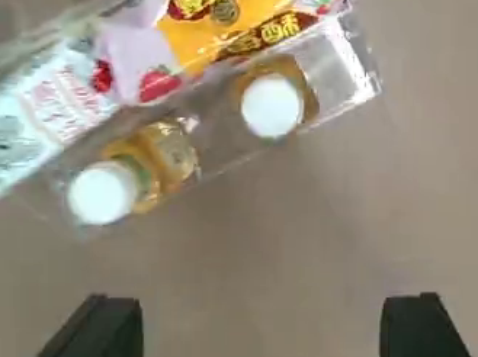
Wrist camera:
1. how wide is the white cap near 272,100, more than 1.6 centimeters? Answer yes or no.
Yes.
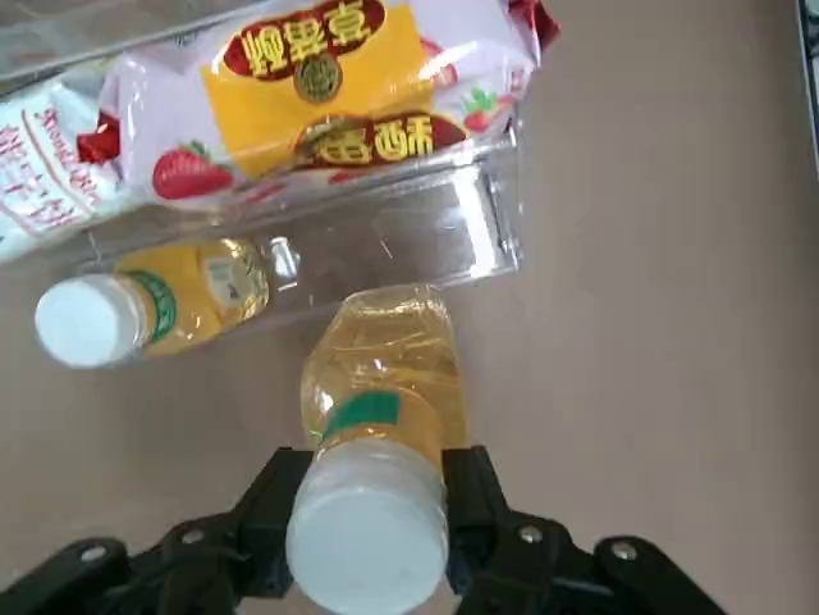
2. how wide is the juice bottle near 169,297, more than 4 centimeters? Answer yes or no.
Yes.
